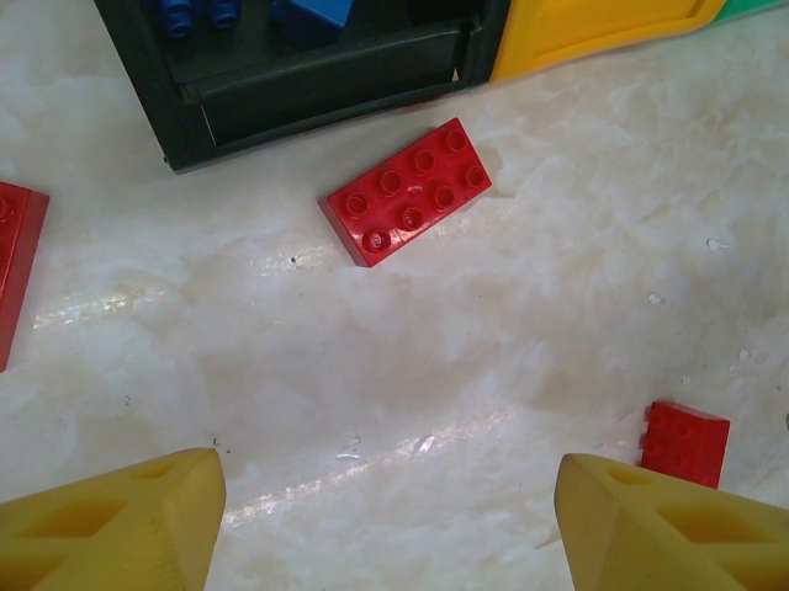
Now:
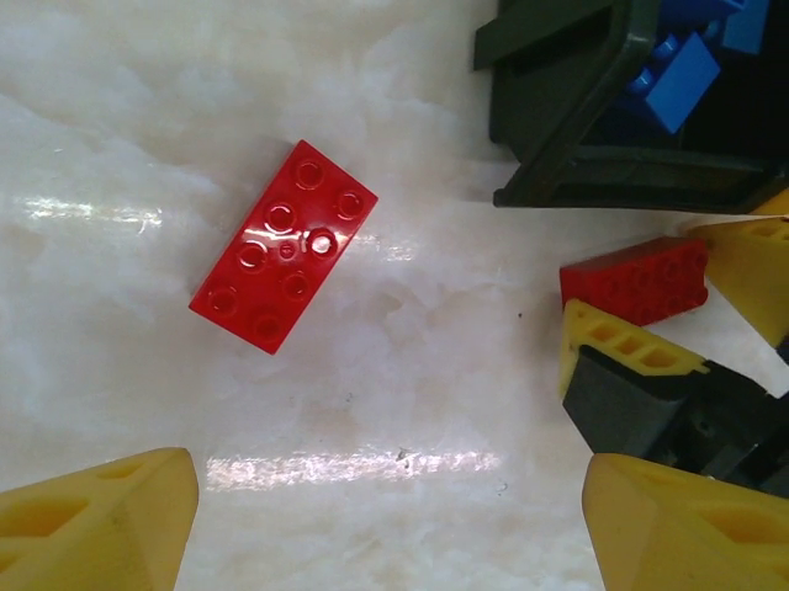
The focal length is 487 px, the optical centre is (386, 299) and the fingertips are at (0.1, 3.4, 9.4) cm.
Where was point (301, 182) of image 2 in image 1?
out of view
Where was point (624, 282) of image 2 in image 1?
[373, 192]
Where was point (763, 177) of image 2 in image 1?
[464, 38]
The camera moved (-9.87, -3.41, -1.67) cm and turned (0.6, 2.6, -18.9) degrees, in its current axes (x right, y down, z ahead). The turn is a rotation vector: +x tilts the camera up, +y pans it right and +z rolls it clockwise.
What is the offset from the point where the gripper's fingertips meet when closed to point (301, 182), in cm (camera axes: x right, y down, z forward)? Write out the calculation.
In image 1: out of view, so can't triangulate
Depth by eye ≈ 15.0 cm
Right of the camera = (x - centre x) × depth / focal length = (301 - 386) × 15.0 / 487 = -2.6 cm
Down from the camera = (y - centre y) × depth / focal length = (182 - 299) × 15.0 / 487 = -3.6 cm
From the fingertips = (right, down, depth) - fingertips = (-2.6, -3.6, 15.0) - (0.1, 3.4, 9.4) = (-2.7, -7.0, 5.6) cm
Is that point where the fingertips would close? no
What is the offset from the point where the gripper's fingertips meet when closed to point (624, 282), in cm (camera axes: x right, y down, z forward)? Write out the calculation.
In image 1: (373, 192)
Lens distortion: small
With the camera's turn undone = (373, 192) rotated by (-0.6, -2.6, 18.9) degrees = (386, 195)
Parallax in x = 386 - 624 = -238 px
Pixels from centre = 386 - 386 = 0 px
Depth = (focal length × move right - pixels from centre × move ahead) / parallax = (487 × (-9.87) - 0 × (-1.67)) / (-238) = (-4806.69 - 0) / (-238) = -4806.69 / (-238) = 20.2 cm
Right of the camera = (x - centre x) × depth / focal length = (624 - 386) × 20.2 / 487 = 9.9 cm
Down from the camera = (y - centre y) × depth / focal length = (282 - 299) × 20.2 / 487 = -0.7 cm
From the fingertips = (right, down, depth) - fingertips = (9.9, -0.7, 20.2) - (0.1, 3.4, 9.4) = (9.8, -4.1, 10.8) cm
Is that point where the fingertips would close? no
